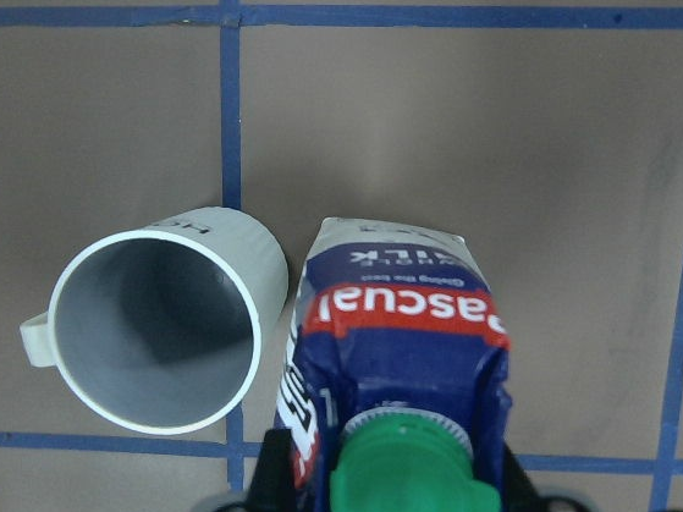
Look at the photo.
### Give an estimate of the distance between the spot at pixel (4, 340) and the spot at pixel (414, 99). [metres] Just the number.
0.265

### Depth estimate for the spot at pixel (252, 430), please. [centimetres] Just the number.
32.9

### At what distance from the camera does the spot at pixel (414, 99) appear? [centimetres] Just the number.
28.4

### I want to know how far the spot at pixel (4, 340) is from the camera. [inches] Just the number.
12.7

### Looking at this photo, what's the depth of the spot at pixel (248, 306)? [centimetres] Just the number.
21.2

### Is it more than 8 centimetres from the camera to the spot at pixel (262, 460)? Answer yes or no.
yes

